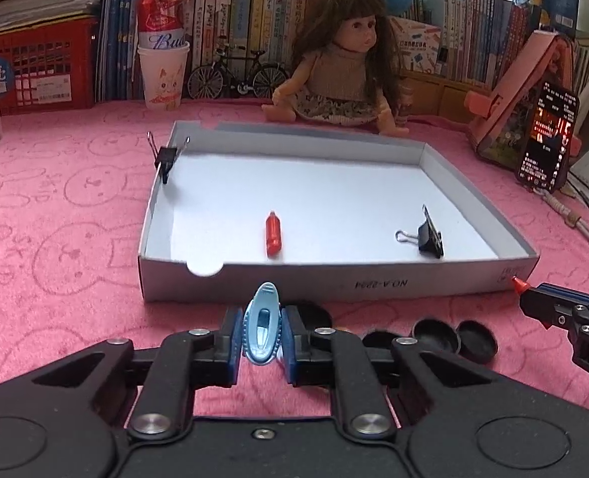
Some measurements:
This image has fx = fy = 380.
Say which is more distant from the camera: the grey cardboard tray seen at (372, 284) or the spot at (304, 146). Reply in plain English. -> Probably the spot at (304, 146).
Give me the depth of the red can seen at (161, 22). Reply in plain English. -> It's 42.7 cm away.
Of the spot at (212, 158) and the spot at (451, 114), which one is farther from the camera? Reply in plain English. -> The spot at (451, 114) is deeper.
Does the gap between the lens and the spot at (261, 374) exceed 10 cm? (Y/N) -> Y
The spot at (410, 239) and the spot at (286, 50): which one is nearer to the camera? Reply in plain English. -> the spot at (410, 239)
Camera-to-spot at (40, 189) range? Reply in plain English. -> 29.4 cm or so.
Distance, the spot at (286, 50) to the grey cardboard tray seen at (372, 284)? Reply in plain English. -> About 50.8 cm, straight-line.
The red can seen at (161, 22) to the spot at (304, 146), how far? Reply in plain English. -> I'd say 27.0 cm.
